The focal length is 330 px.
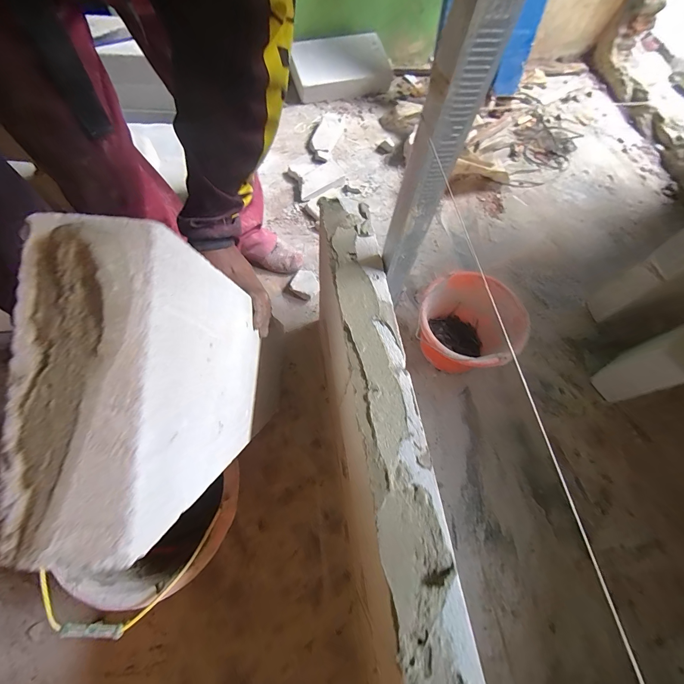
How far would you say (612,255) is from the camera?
1072 millimetres

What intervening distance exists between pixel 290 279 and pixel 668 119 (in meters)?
1.718

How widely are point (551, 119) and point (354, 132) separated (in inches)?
34.07

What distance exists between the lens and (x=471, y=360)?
68.8 cm

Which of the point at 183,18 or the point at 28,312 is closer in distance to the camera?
the point at 28,312

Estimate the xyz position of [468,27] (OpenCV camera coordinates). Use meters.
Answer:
(0.085, -0.211, 0.220)

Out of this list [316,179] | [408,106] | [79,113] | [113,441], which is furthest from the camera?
[408,106]

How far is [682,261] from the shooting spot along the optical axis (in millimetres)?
726

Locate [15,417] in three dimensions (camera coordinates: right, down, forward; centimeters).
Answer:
(-17.7, 4.1, 17.8)

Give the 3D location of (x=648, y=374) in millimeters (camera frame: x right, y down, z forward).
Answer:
(679, 72, 725)

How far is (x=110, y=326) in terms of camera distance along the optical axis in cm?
17.5

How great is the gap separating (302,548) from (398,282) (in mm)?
572

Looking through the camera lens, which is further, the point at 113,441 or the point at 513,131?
the point at 513,131

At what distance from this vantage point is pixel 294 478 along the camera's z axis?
72.5 cm

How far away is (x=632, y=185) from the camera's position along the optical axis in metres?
1.253

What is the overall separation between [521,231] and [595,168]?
0.561 m

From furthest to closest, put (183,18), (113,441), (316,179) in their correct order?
(316,179)
(183,18)
(113,441)

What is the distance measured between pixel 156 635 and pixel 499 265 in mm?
1226

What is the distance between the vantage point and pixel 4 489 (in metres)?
0.177

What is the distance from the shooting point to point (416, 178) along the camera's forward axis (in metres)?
0.333

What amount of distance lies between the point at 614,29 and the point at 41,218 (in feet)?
7.740

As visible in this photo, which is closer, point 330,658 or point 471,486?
point 330,658

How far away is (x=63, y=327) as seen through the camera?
178 mm
